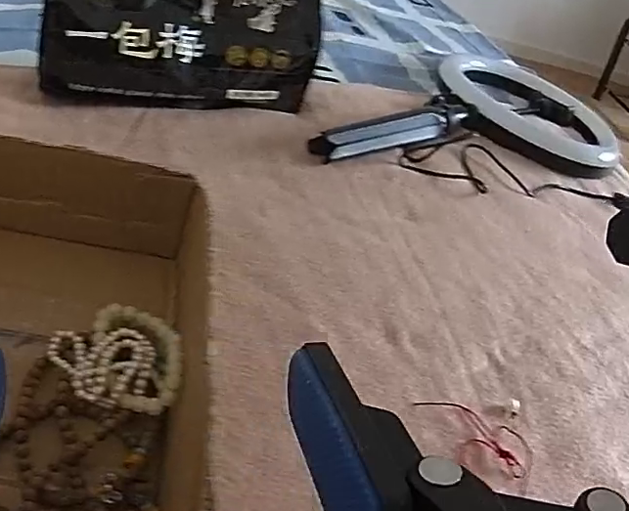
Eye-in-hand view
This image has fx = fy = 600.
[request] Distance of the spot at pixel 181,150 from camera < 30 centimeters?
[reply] No
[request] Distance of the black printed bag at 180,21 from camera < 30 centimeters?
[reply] No
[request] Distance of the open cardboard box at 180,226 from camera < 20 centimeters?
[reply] No
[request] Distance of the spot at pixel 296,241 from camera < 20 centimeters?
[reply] No
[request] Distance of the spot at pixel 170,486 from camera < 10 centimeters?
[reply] No
